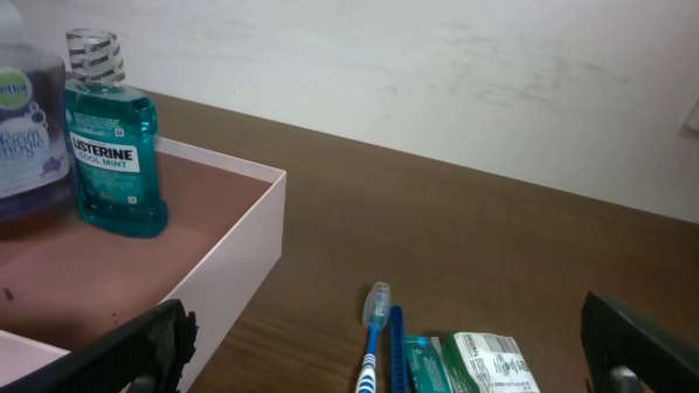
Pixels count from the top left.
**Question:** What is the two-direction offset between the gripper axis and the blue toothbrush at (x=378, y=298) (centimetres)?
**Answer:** right: 0.5, then down: 14.5

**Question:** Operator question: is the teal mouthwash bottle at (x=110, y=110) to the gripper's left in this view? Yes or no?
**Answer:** yes

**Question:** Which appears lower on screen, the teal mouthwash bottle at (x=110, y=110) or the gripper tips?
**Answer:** the gripper tips

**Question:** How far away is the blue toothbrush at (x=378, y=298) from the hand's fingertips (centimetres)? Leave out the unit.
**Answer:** 22.4

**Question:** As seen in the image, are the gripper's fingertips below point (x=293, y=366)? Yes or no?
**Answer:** no

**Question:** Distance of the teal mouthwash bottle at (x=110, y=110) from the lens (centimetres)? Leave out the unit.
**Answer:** 28.4

